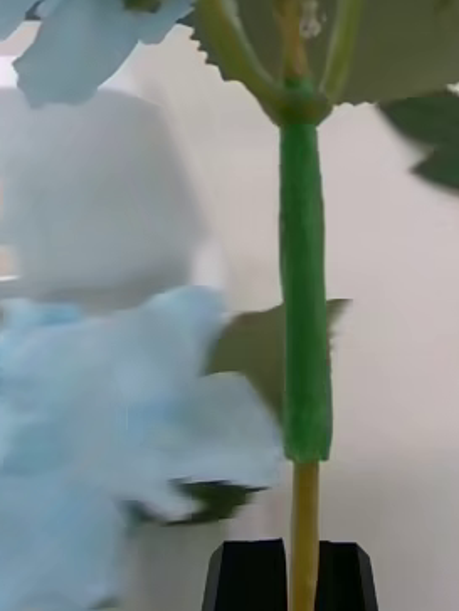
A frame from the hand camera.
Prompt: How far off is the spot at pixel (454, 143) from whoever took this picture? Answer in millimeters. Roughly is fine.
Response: Approximately 370 mm

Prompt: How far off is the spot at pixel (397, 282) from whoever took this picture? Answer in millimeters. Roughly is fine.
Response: Approximately 332 mm

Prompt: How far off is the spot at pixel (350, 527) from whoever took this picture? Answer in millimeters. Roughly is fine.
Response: Approximately 275 mm

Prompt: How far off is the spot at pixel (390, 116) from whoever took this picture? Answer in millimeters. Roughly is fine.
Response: Approximately 381 mm

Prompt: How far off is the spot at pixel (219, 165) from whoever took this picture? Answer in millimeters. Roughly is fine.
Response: Approximately 351 mm

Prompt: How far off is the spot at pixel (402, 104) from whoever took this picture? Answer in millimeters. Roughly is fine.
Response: Approximately 381 mm

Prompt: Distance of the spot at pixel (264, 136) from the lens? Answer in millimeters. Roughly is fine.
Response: Approximately 365 mm

